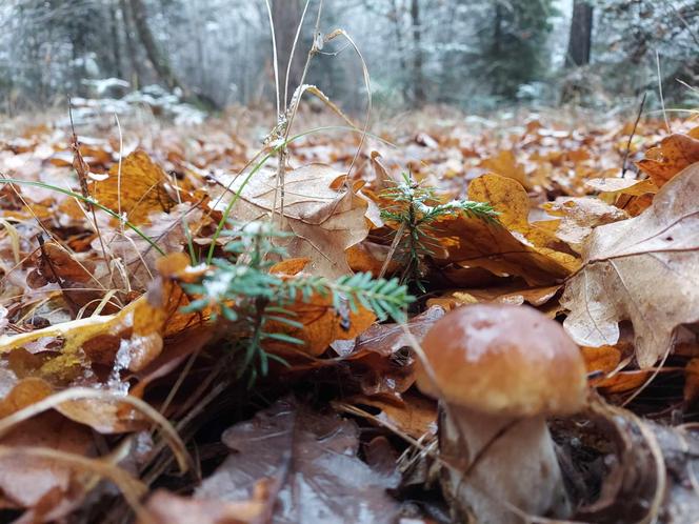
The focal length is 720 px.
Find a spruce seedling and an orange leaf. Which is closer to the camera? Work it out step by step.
Spruce seedling: pixel (275, 296), depth ~ 24.8 cm
Orange leaf: pixel (135, 188), depth ~ 44.3 cm
Comparison: 24.8 < 44.3
Closer: spruce seedling
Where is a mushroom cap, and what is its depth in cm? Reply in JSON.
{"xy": [503, 361], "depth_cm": 21.5}
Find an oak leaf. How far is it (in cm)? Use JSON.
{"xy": [308, 213], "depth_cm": 35.4}
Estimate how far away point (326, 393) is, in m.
0.293
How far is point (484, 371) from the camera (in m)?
0.215
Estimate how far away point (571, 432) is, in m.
0.264
